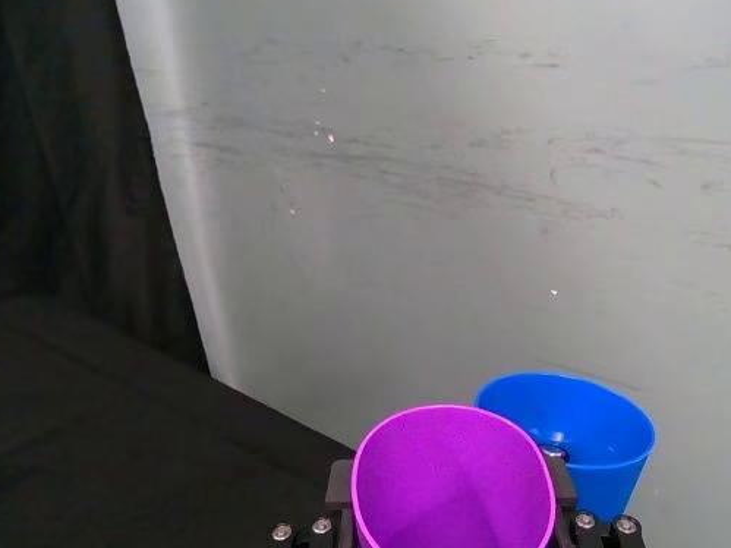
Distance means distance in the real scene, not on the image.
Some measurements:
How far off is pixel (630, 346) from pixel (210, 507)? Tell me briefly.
Close to 43.5 centimetres.
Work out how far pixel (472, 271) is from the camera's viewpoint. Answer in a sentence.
Its depth is about 68.4 centimetres.
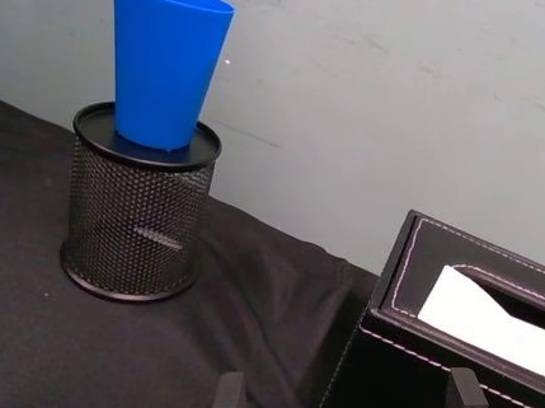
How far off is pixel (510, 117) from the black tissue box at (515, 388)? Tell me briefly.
Close to 49.2 centimetres.
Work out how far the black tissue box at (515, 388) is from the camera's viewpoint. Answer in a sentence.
Its depth is about 19.1 centimetres.
